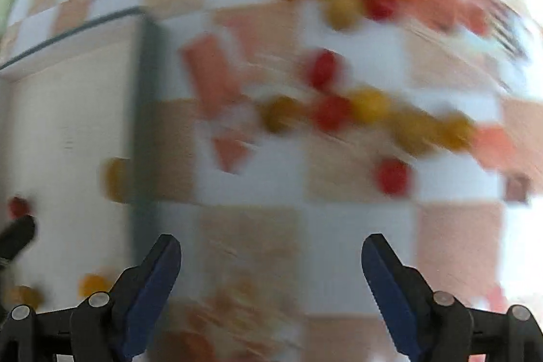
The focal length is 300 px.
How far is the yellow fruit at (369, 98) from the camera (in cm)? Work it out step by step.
True size ≈ 2.0 cm
Edge pixels: (367, 86), (373, 123)
Apparent size = √((373 − 367)² + (123 − 86)²) = 37 px
Depth = focal length × true size ÷ apparent size = 300 × 2.0 ÷ 37 = 16.2 cm
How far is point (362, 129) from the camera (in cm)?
16.5
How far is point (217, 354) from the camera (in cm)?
16.8
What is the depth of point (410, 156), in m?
0.158
